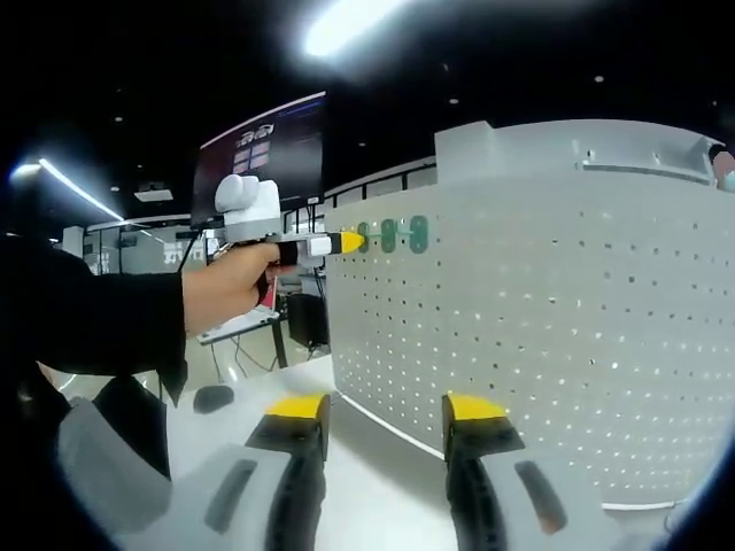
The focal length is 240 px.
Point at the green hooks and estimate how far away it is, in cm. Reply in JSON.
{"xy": [388, 235], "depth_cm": 31.7}
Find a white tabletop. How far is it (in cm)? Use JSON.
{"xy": [368, 459], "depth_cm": 28.9}
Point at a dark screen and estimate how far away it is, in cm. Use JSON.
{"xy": [264, 155], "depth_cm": 58.8}
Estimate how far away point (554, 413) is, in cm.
17.3
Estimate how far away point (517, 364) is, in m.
0.206
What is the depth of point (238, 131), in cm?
60.8
